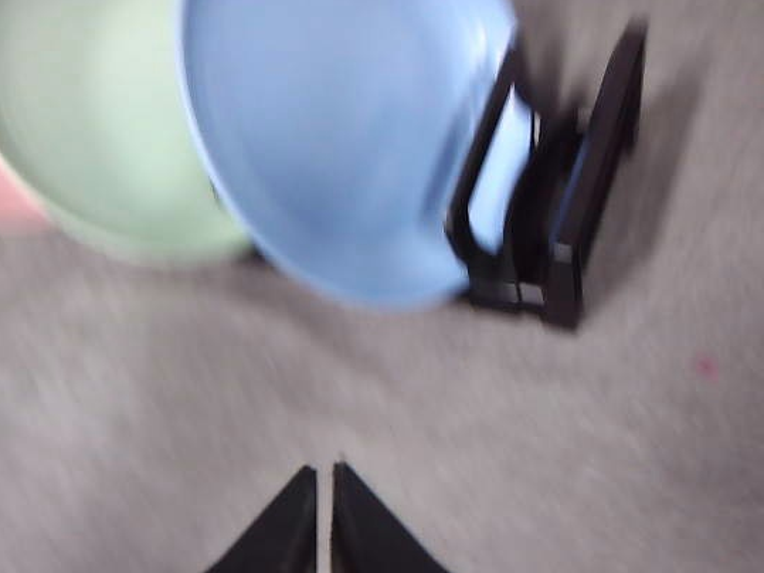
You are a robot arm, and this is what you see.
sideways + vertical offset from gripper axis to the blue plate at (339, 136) 0.3 in right, 1.9 in up
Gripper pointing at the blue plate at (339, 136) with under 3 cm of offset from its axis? no
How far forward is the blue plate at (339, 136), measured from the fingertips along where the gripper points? about 8.5 in
